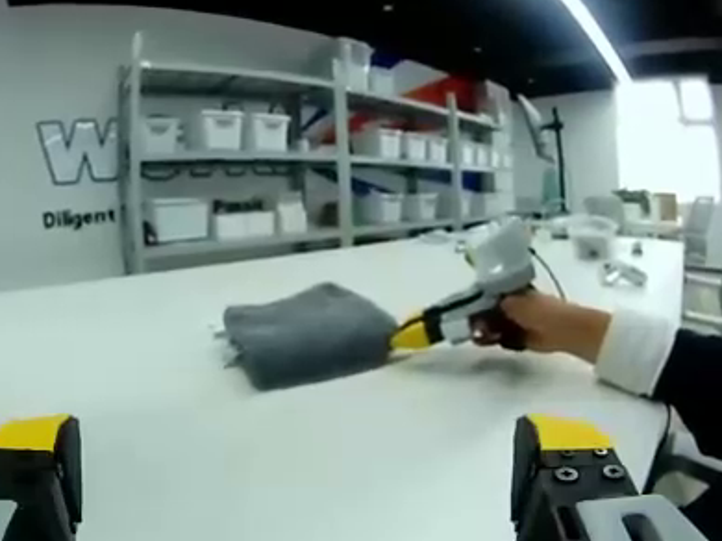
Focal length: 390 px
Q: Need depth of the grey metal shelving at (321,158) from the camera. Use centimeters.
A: I'd say 265.7 centimeters.
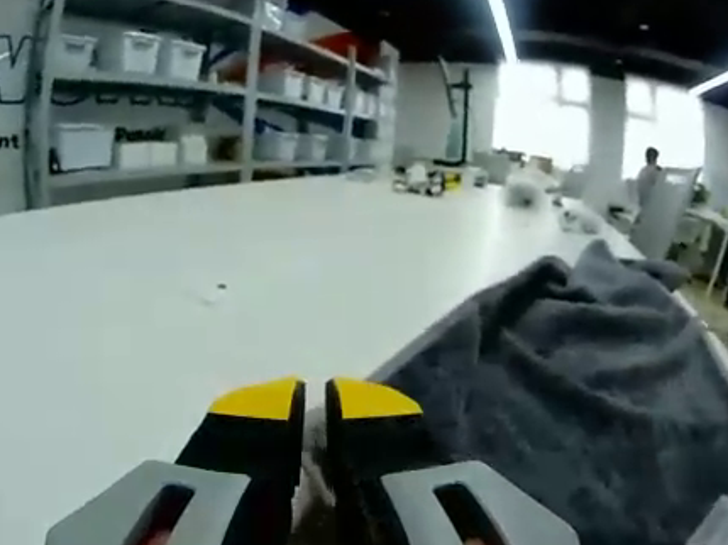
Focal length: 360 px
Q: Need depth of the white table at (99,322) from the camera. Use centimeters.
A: I'd say 23.9 centimeters.
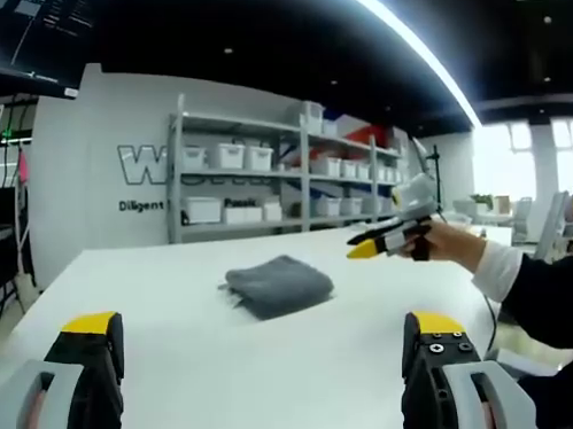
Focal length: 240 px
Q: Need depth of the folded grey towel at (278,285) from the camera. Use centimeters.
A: I'd say 45.5 centimeters.
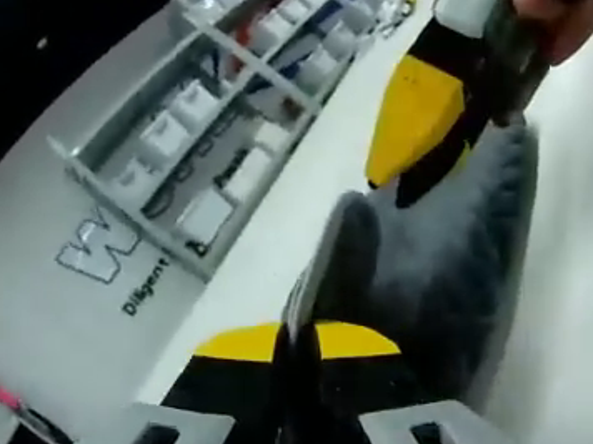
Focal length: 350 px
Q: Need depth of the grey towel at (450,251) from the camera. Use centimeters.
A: I'd say 18.6 centimeters.
